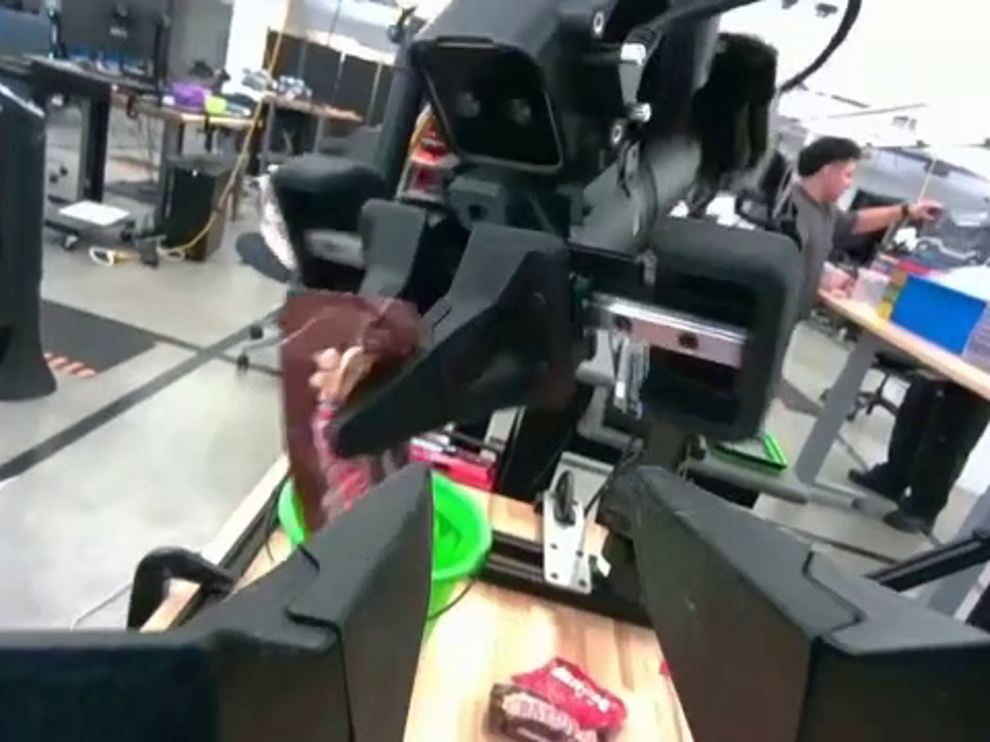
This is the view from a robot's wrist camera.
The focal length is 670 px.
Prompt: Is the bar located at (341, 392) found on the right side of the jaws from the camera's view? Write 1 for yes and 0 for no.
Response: 0

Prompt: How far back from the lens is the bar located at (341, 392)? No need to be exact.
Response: 17 centimetres

